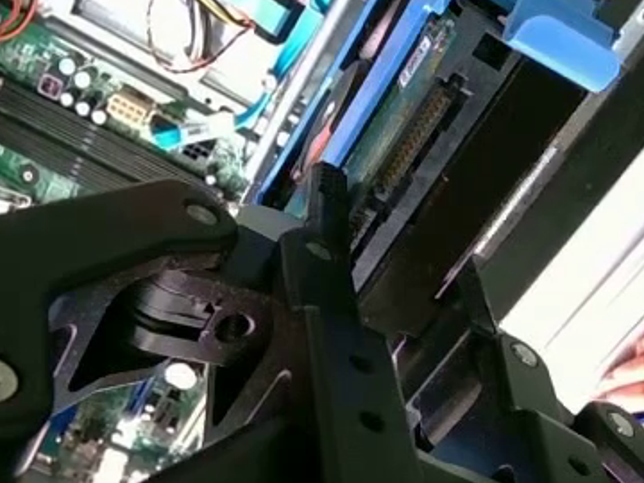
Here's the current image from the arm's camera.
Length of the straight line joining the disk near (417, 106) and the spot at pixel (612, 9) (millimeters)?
Approximately 108 mm
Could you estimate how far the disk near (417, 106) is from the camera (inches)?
Approximately 5.4 in
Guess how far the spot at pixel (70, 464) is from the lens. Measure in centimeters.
Approximately 45.4 cm
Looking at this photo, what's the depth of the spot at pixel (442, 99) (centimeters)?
Approximately 13.2 cm
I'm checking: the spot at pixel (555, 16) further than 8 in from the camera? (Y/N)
N
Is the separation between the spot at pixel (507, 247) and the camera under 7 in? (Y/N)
N
